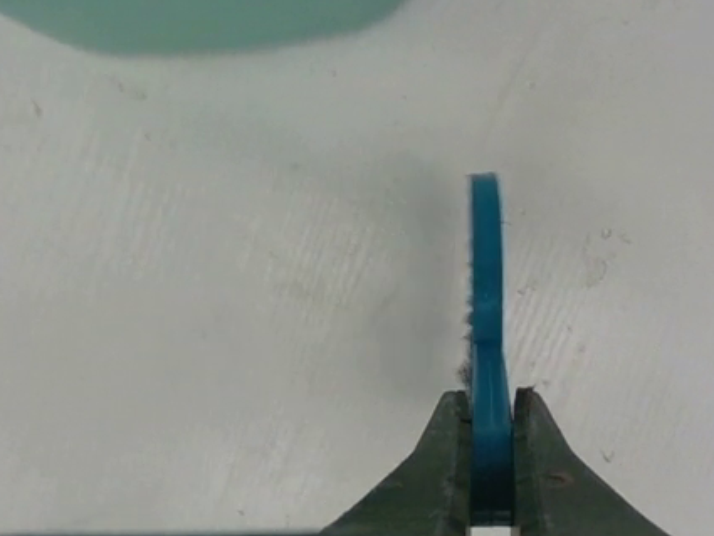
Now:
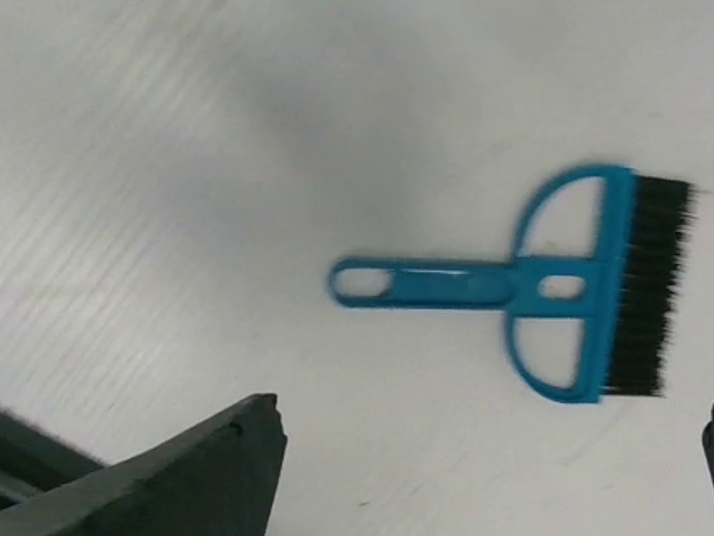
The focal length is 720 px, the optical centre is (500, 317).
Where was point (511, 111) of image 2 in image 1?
[383, 264]
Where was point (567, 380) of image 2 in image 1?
hidden
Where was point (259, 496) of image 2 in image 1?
on the gripper
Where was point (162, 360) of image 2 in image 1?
out of view
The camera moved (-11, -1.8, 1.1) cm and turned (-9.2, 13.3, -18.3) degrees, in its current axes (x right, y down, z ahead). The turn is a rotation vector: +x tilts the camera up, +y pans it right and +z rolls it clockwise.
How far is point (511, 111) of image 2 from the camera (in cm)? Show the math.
Match in image 1: (383, 264)
Lens distortion: small
Corrected for the turn = (383, 264) rotated by (9.2, -13.3, 18.3) degrees = (243, 73)
Shift in x = 243 - 511 = -268 px
Pixels from centre = 243 - 500 = -257 px
Depth = (focal length * move right - pixels from centre * move ahead) / shift = (720 * (-11) - (-257) * 1.1) / (-268) = (-7920 - (-282.7)) / (-268) = -7637.3 / (-268) = 28.5 cm
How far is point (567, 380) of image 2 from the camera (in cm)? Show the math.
Match in image 1: hidden, so can't triangulate
Depth: about 33.3 cm
